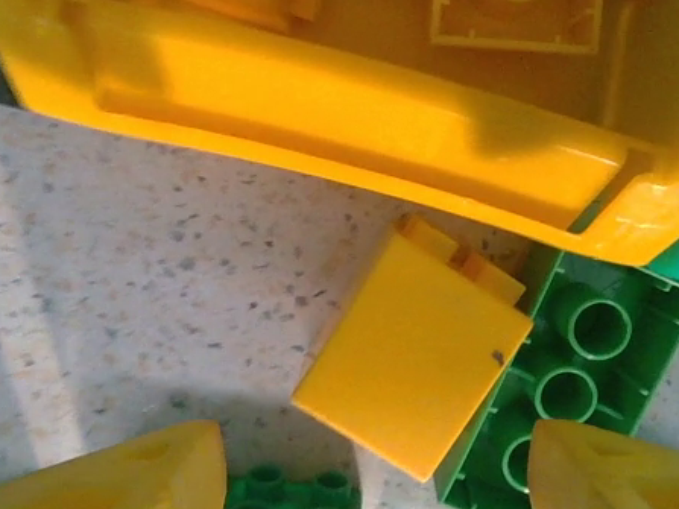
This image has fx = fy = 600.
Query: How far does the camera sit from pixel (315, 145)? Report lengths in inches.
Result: approximately 4.1 in
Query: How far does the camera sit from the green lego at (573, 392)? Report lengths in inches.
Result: approximately 5.0 in
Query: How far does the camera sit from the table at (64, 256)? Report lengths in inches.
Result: approximately 5.8 in
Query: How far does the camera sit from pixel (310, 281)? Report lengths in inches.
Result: approximately 5.7 in
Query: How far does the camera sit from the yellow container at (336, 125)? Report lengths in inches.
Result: approximately 4.0 in
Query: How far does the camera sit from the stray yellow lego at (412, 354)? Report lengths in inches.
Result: approximately 4.5 in
